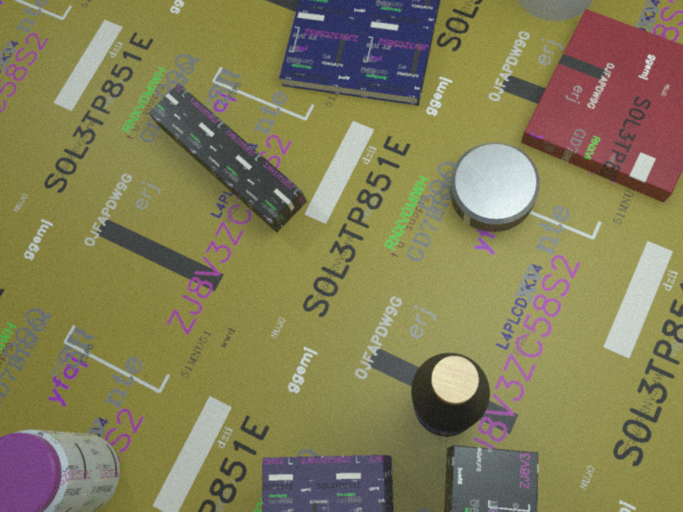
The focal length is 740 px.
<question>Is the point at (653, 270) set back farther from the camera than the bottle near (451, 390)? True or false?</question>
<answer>True</answer>
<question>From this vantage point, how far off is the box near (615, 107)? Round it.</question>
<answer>73 cm</answer>
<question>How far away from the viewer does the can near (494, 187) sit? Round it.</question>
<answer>72 cm</answer>
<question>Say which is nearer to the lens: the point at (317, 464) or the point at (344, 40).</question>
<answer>The point at (317, 464)</answer>
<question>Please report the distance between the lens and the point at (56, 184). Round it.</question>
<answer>81 cm</answer>
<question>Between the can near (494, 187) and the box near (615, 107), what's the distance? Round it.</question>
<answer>15 cm</answer>
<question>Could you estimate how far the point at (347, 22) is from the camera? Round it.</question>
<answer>80 cm</answer>
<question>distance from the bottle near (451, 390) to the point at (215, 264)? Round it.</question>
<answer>36 cm</answer>
